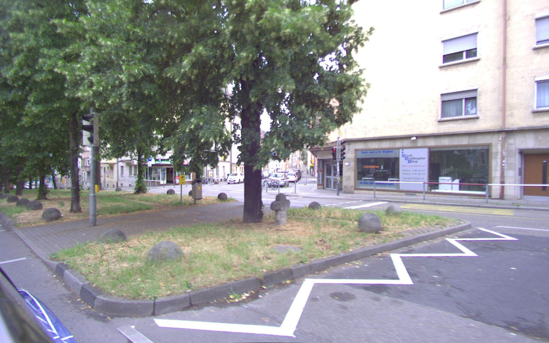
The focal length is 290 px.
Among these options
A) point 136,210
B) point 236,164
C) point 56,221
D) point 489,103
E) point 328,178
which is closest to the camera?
point 236,164

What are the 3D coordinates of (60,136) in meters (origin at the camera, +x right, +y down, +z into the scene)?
(-9.77, -1.55, 13.30)

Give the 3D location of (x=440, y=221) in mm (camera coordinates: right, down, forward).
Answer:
(4487, 1303, 7503)

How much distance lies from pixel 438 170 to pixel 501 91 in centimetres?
929

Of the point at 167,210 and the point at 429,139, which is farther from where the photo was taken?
the point at 429,139

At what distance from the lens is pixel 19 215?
10.0m

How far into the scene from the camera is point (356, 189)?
18.8 metres

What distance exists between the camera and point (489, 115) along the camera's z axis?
47.1 ft

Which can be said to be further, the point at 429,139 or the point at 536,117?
the point at 429,139

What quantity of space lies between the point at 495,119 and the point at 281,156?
13798 millimetres

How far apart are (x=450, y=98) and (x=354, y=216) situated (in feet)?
37.4

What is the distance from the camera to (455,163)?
63.4ft

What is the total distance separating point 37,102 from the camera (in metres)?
8.46

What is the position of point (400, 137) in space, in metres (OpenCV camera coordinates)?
(7.75, -1.91, 16.92)

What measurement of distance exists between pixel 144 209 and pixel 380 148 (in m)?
13.7

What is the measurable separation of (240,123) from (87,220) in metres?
6.32

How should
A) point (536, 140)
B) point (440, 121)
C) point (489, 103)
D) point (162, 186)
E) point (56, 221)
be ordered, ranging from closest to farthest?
point (56, 221) → point (536, 140) → point (489, 103) → point (440, 121) → point (162, 186)

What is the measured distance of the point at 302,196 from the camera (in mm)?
19140

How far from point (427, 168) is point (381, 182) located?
2.70m

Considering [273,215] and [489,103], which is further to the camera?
[489,103]

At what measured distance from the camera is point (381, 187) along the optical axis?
17794 millimetres

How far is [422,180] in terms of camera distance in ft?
53.4

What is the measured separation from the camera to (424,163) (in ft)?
53.1
